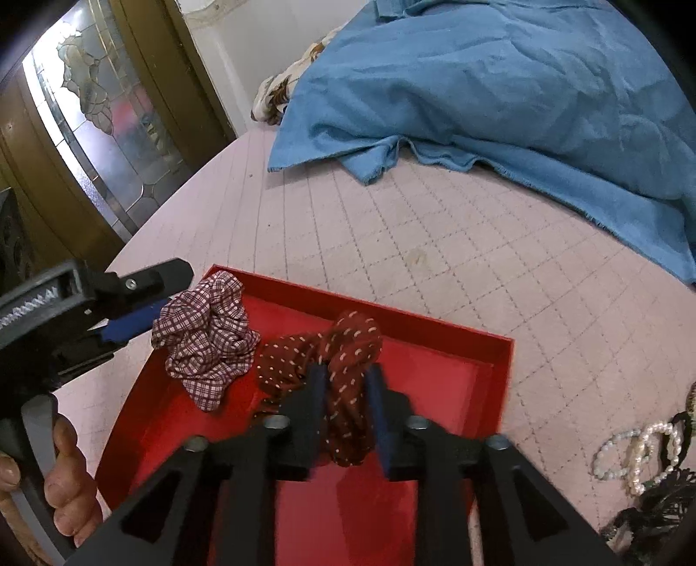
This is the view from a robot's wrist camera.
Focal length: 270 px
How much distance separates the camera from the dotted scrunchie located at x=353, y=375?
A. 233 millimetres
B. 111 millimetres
B
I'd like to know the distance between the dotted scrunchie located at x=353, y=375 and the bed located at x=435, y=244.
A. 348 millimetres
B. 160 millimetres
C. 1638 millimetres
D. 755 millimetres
B
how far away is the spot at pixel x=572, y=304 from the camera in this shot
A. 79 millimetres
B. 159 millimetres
B
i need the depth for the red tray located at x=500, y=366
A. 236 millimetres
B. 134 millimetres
B
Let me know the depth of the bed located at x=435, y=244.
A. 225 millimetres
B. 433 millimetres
A
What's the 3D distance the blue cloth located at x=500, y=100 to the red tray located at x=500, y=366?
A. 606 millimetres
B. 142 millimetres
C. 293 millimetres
C
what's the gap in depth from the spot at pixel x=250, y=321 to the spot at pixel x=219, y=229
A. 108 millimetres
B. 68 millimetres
A
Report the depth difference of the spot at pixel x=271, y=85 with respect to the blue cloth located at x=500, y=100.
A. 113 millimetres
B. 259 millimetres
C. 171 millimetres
B
